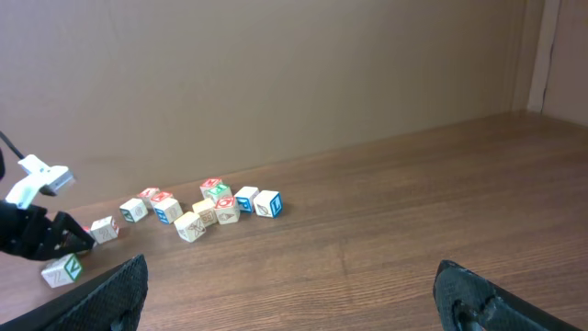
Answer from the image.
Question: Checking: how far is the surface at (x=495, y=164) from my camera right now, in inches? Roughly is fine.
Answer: 18 inches

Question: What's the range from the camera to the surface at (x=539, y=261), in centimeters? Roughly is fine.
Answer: 29 centimeters

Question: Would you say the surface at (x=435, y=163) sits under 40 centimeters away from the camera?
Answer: no

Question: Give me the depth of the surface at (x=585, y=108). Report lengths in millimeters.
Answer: 514 millimeters

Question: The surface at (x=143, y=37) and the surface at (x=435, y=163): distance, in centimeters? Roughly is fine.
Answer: 55 centimeters

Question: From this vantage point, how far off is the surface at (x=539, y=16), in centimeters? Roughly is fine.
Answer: 56 centimeters

